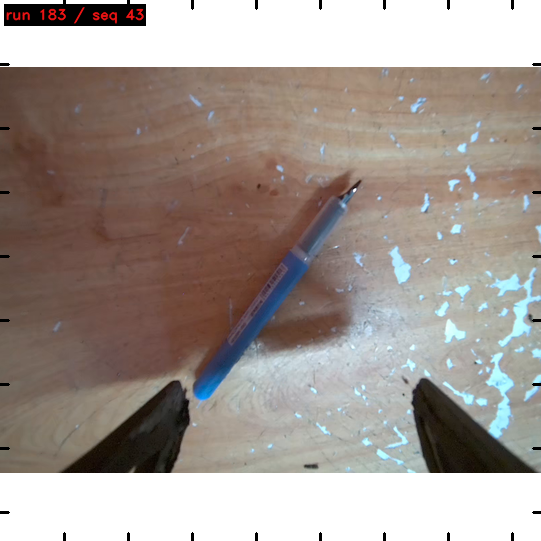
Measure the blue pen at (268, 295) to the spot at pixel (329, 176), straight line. Roughly 6.0cm.
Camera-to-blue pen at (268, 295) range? Roughly 10.5cm.
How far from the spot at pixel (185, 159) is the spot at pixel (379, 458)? Roughly 19.5cm.
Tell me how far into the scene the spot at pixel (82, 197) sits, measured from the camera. Roughly 10.3cm.
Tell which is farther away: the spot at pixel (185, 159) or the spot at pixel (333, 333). The spot at pixel (333, 333).
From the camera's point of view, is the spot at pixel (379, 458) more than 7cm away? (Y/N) Y.
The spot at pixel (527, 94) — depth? Roughly 10.1cm.
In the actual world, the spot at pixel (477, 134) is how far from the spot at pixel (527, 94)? Roughly 3.4cm.
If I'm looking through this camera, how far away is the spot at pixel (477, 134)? Roughly 10.4cm.
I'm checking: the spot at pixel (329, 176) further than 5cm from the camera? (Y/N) Y.
